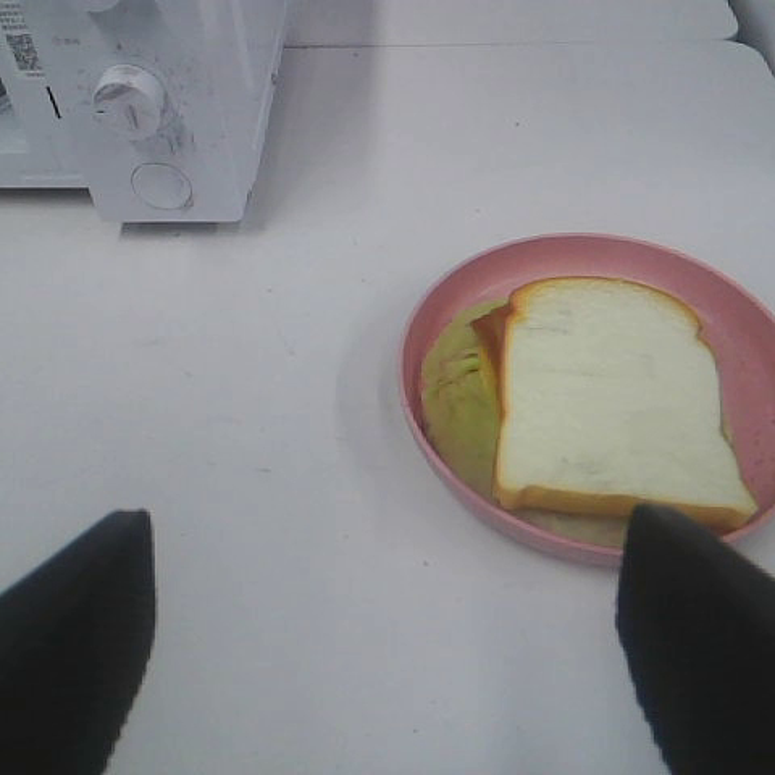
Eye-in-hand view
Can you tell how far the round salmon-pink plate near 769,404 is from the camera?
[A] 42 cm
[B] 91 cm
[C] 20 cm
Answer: A
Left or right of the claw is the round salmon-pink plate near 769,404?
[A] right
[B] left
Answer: A
